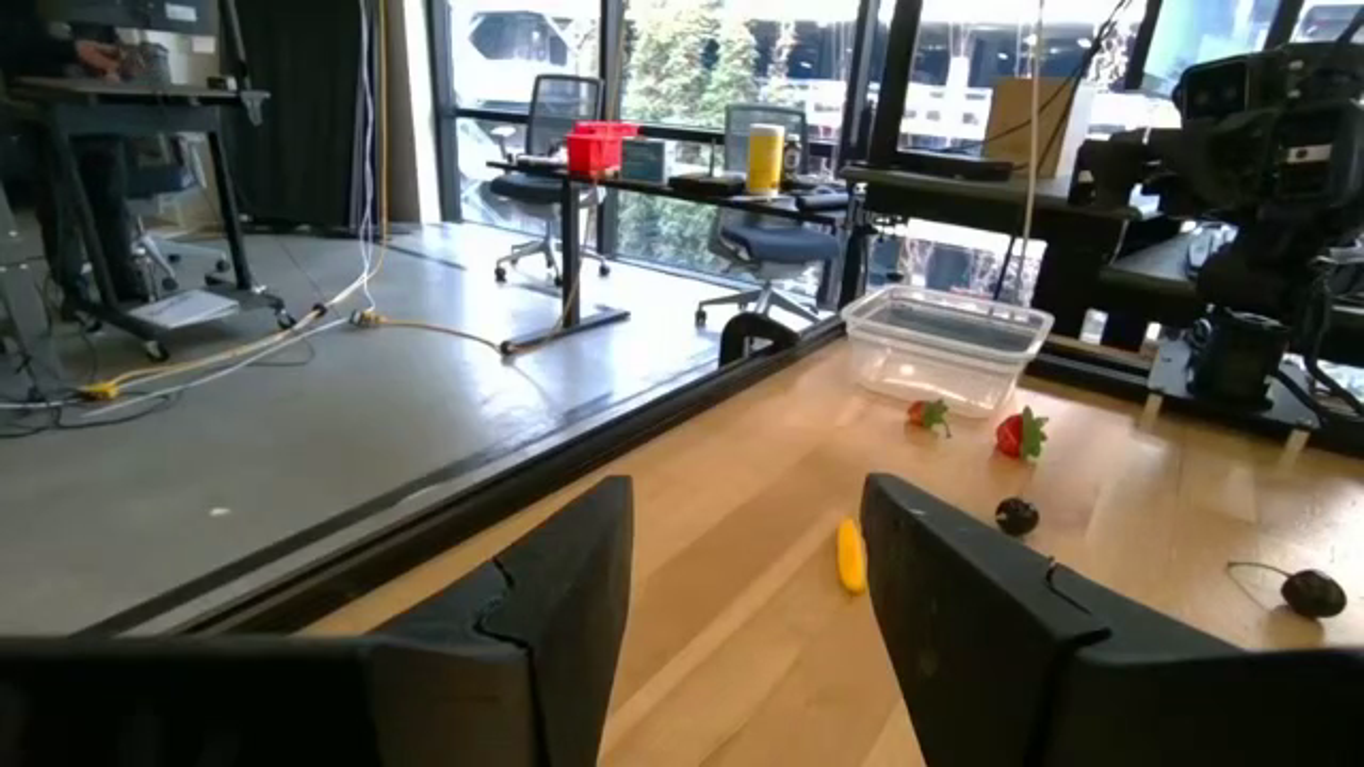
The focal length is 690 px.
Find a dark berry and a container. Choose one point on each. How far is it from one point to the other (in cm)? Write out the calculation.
Dark berry: pixel (1015, 514), depth ≈ 44.3 cm
Container: pixel (945, 344), depth ≈ 58.8 cm
Difference across the image ≈ 12.0 cm
Depth difference = 58.8 - 44.3 = 14.5 cm
Straight-line distance = √(difference across the image² + depth difference²) = √(12.0² + 14.5²) = 18.8 cm
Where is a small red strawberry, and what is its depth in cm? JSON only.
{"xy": [1019, 435], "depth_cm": 54.3}
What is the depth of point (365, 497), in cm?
190.1
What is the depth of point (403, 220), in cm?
478.2
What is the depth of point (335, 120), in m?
4.23
